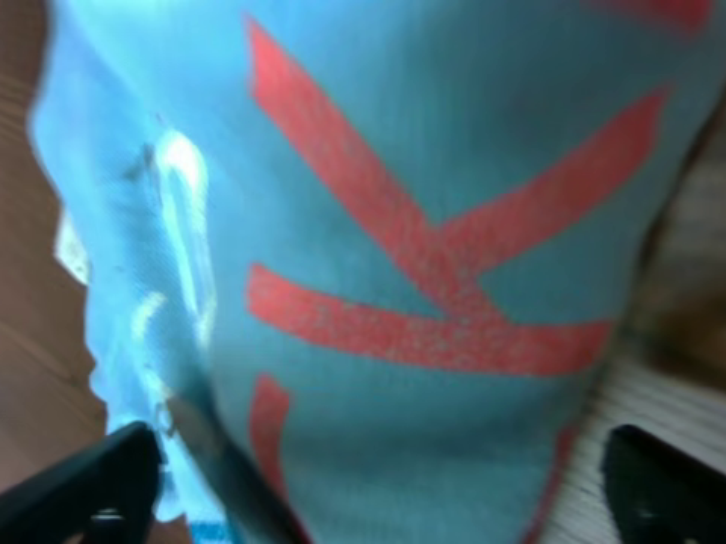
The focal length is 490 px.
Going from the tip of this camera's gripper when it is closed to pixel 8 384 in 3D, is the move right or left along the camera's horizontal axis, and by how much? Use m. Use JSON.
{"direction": "left", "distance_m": 0.265}

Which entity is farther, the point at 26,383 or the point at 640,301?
the point at 26,383

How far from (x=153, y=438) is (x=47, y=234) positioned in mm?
223

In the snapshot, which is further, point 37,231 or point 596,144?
point 37,231

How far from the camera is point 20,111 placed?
25.2 centimetres

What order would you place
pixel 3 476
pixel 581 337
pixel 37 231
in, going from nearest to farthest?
pixel 581 337, pixel 37 231, pixel 3 476

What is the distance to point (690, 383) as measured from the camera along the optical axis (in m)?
0.105

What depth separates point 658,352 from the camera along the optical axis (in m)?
0.107

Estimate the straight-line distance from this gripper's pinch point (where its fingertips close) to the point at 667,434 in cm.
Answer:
6.9

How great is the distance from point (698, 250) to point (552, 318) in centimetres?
3.2

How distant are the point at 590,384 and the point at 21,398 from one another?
390 mm

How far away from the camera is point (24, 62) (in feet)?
0.783

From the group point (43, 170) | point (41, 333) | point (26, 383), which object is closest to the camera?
point (43, 170)

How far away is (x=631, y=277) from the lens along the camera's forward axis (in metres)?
0.106

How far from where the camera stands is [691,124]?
93 mm

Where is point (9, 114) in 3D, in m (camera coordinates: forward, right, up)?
(0.260, -0.184, 0.082)

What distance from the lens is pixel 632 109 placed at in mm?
93

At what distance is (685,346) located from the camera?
10.4cm

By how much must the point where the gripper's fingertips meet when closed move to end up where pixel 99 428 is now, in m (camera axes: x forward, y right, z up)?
(0.200, -0.159, -0.058)

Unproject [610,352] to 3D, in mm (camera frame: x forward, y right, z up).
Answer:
(114, 59, -19)

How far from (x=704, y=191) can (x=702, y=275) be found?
0.018 metres

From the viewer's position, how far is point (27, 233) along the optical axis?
0.284 m

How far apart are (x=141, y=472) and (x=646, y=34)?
12.3 cm

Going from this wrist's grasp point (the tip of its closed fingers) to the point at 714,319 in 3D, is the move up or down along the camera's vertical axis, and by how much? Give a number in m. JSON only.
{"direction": "up", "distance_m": 0.024}

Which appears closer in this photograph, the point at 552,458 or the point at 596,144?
the point at 596,144

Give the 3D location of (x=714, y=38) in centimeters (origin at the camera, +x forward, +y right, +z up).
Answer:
(8.7, 6.5, 4.3)

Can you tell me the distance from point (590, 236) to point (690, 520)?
55 millimetres
